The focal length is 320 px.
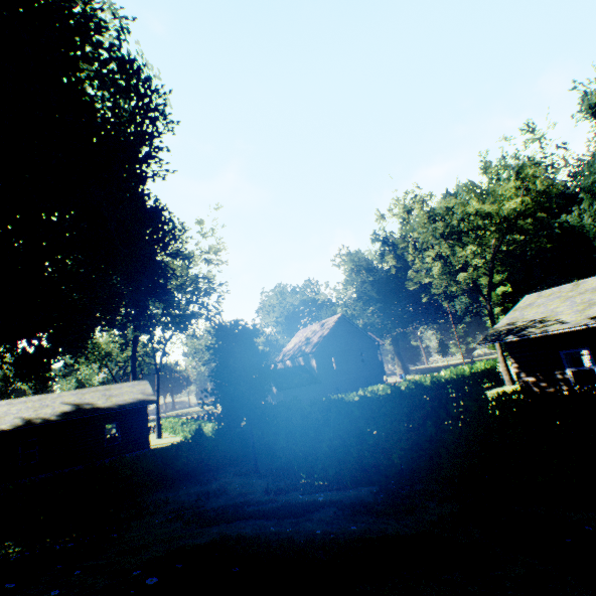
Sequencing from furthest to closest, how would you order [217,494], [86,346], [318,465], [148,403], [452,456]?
[86,346] → [148,403] → [217,494] → [318,465] → [452,456]

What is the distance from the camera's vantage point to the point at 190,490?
15.6 meters

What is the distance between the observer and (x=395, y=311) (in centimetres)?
7963

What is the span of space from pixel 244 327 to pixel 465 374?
81.8ft

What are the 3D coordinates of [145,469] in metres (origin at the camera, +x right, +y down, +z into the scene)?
(-8.17, 9.18, 16.87)

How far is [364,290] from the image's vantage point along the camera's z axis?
74636 mm

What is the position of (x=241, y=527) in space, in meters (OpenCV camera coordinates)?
(-1.04, 4.16, 5.76)

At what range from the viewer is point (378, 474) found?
10.8m

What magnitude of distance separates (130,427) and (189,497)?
42.9 feet

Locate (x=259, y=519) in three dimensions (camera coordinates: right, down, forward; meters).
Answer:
(-0.77, 4.40, 6.30)

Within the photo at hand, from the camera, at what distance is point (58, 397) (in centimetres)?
2590

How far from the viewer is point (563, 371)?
1416 centimetres

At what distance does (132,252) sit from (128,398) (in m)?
13.5

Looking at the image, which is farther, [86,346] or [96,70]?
[86,346]

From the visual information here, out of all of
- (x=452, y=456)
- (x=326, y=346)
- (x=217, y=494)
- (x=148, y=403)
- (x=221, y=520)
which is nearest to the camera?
(x=221, y=520)

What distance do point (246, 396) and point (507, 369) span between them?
92.9 ft

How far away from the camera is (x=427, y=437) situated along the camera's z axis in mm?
8761

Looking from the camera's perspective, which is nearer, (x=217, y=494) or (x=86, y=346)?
(x=217, y=494)

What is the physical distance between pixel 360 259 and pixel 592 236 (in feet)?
131

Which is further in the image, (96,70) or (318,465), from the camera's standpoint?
(96,70)

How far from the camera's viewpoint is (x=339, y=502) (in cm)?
709

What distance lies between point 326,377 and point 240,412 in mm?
23534

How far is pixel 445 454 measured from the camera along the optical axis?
8297 millimetres
